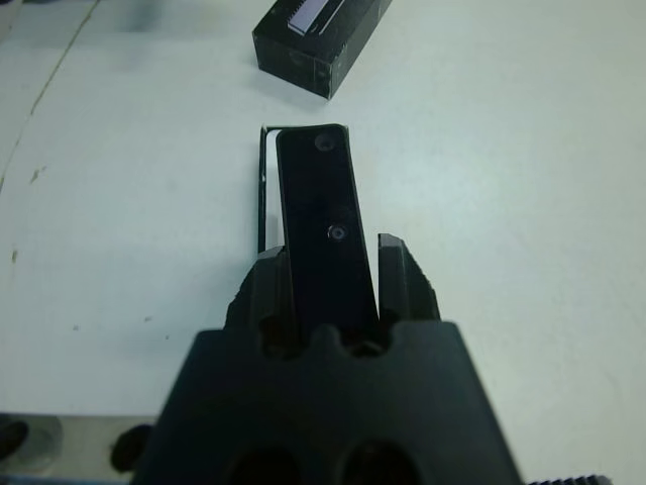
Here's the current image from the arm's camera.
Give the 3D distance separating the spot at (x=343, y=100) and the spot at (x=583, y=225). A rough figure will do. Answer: Around 171 mm, point to point.
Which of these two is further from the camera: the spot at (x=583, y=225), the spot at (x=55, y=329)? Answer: The spot at (x=583, y=225), it's more distant.
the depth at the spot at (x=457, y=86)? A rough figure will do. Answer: Around 207 mm.
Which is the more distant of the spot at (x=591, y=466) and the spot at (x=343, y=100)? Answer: That would be the spot at (x=343, y=100).
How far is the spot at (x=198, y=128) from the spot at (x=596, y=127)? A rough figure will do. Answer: Looks like 268 mm.
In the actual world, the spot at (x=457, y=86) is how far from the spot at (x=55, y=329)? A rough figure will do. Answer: Close to 286 mm.
